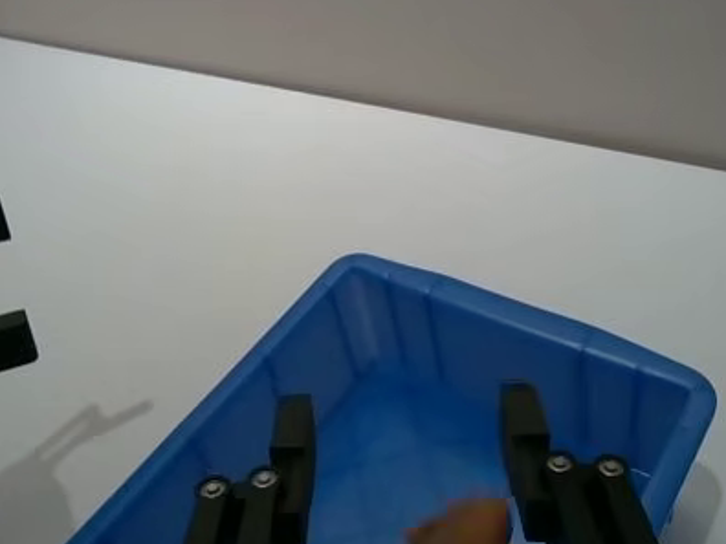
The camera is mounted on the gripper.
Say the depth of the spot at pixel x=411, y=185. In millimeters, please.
The depth is 502 mm.
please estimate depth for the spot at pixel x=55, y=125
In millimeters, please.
That's 665 mm.
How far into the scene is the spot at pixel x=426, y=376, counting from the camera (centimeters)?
Depth: 37.2 cm.
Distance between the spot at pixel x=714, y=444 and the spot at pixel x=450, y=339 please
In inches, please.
It comes to 5.0 in.
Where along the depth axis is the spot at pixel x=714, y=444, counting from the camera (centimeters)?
Depth: 32.5 cm.
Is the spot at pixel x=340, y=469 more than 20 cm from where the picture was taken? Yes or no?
yes
